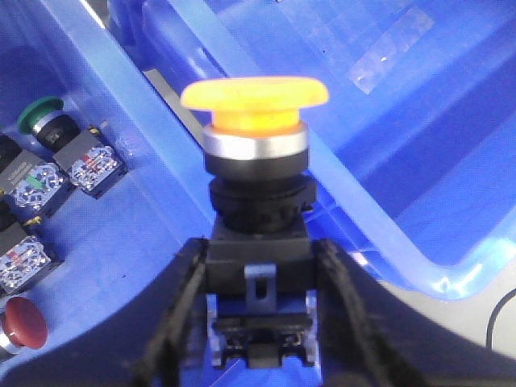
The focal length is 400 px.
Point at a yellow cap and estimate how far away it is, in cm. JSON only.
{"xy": [256, 106], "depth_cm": 9.8}
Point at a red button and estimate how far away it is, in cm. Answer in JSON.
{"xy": [24, 322], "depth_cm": 27.1}
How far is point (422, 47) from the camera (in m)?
0.460
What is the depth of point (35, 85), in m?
0.333
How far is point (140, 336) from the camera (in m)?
0.065
